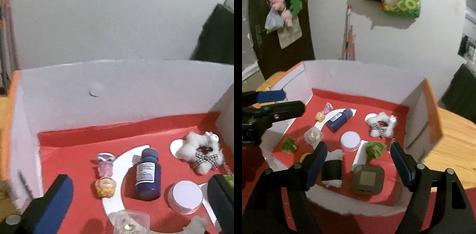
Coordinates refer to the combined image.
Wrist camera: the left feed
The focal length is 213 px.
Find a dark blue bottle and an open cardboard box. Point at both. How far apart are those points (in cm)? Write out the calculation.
Dark blue bottle: pixel (147, 174), depth ~ 21.1 cm
Open cardboard box: pixel (128, 84), depth ~ 22.3 cm
Difference across the image ~ 9.5 cm
Depth difference = 22.3 - 21.1 = 1.2 cm
Total distance = sqrt(difference across the image**2 + depth difference**2) = sqrt(9.5**2 + 1.2**2) = 9.6 cm
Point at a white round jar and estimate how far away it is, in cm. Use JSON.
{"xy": [186, 197], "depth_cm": 21.7}
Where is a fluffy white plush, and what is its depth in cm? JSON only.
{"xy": [199, 149], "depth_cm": 27.1}
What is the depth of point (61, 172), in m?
0.22
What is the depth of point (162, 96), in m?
0.25
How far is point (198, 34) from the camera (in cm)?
125.0
